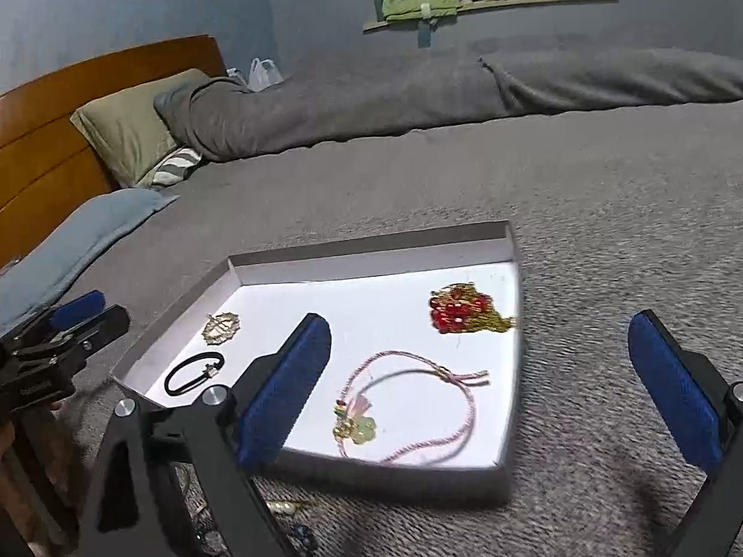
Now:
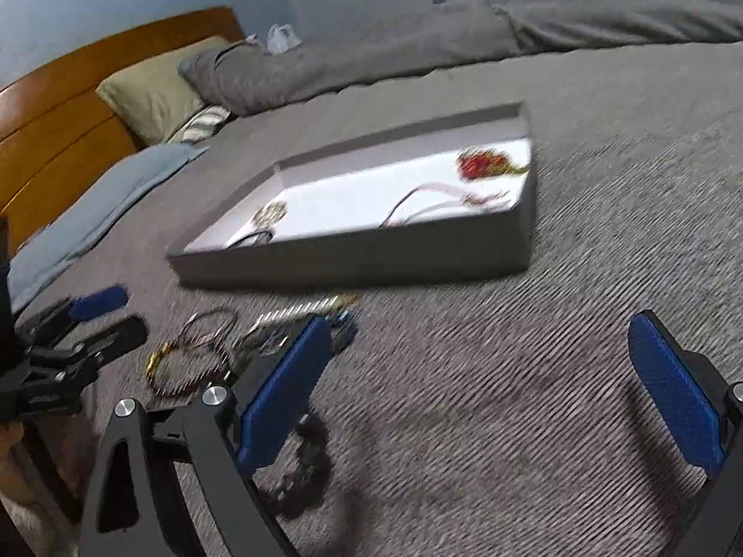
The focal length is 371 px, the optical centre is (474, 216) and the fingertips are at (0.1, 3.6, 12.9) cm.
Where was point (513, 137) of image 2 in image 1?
[497, 260]
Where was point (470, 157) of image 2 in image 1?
[445, 303]
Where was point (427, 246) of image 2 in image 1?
[389, 482]
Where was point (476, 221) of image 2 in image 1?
[449, 473]
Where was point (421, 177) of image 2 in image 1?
[390, 313]
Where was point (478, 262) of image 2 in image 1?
[451, 498]
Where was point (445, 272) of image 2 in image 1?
[413, 496]
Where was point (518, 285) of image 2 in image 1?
[497, 528]
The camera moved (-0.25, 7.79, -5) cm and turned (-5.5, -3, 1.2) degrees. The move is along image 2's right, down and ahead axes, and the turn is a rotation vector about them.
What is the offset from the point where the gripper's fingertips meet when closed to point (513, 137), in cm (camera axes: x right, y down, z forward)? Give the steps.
Same point in image 1: (497, 260)
Lens distortion: small
Without the rotation = (497, 260) rotated by (5.5, 3, -1.2) degrees = (517, 224)
Parallax in y = 224 - 137 = 87 px
Pixels from centre = 224 - 216 = 8 px
Depth = (focal length * move down - pixels from centre * move ahead) / parallax = (371 * 7.79 - 8 * (-5)) / 87 = (2890.09 - (-40)) / 87 = 2930.09 / 87 = 33.7 cm
Right of the camera = (x - centre x) * depth / focal length = (513 - 474) * 33.7 / 371 = 3.5 cm
Down from the camera = (y - centre y) * depth / focal length = (137 - 216) * 33.7 / 371 = -7.2 cm
Offset = (right, down, depth) - fingertips = (3.5, -7.2, 33.7) - (0.1, 3.6, 12.9) = (3.4, -10.8, 20.8) cm
Between the fingers? no
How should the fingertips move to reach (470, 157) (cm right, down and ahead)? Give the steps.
Same point in image 1: (445, 303)
Lens distortion: small
Without the rotation = (445, 303) rotated by (5.5, 3, -1.2) degrees = (466, 266)
Parallax in y = 266 - 157 = 109 px
Pixels from centre = 266 - 216 = 50 px
Depth = (focal length * move down - pixels from centre * move ahead) / parallax = (371 * 7.79 - 50 * (-5)) / 109 = (2890.09 - (-250)) / 109 = 3140.09 / 109 = 28.8 cm
Right of the camera = (x - centre x) * depth / focal length = (470 - 474) * 28.8 / 371 = -0.3 cm
Down from the camera = (y - centre y) * depth / focal length = (157 - 216) * 28.8 / 371 = -4.6 cm
Offset = (right, down, depth) - fingertips = (-0.3, -4.6, 28.8) - (0.1, 3.6, 12.9) = (-0.4, -8.2, 15.9) cm
Between the fingers? no
